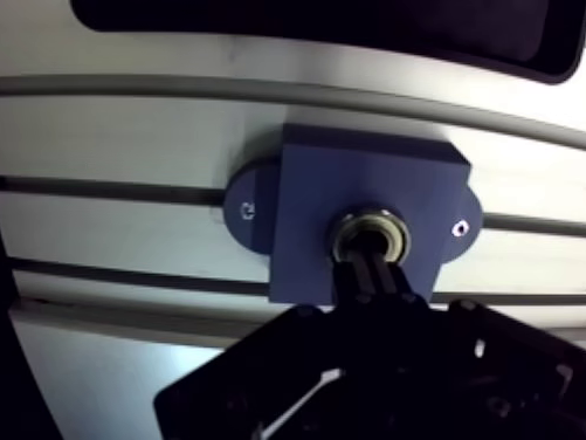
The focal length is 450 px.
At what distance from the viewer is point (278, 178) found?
0.185m

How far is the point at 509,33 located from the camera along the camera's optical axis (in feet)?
0.510

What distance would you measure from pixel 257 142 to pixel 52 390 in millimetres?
214

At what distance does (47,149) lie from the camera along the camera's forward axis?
0.601 feet

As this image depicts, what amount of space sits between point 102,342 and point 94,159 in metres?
0.104

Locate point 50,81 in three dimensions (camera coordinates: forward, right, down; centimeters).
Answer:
(17.3, -10.8, -6.2)

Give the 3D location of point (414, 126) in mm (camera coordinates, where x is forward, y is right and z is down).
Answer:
(184, 52, -40)

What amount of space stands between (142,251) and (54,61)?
0.101m

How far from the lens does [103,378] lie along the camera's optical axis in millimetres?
244

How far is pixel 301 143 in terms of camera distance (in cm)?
16.5

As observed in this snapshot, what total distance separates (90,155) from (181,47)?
65mm

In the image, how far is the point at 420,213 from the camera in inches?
7.03

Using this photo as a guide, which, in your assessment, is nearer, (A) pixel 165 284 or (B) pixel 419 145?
(B) pixel 419 145

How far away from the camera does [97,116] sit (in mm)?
178

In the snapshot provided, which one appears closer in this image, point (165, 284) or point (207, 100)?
point (207, 100)

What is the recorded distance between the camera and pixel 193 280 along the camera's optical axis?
22.8 centimetres

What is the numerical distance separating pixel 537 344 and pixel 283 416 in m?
0.076

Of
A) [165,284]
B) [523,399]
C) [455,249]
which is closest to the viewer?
[523,399]

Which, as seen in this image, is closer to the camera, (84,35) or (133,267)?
(84,35)

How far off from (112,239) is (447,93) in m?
0.170

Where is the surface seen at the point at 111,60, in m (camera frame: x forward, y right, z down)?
(0.165, -0.074, -0.066)

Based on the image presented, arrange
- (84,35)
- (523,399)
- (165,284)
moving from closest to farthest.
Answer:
(523,399)
(84,35)
(165,284)

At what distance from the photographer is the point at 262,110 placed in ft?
0.590
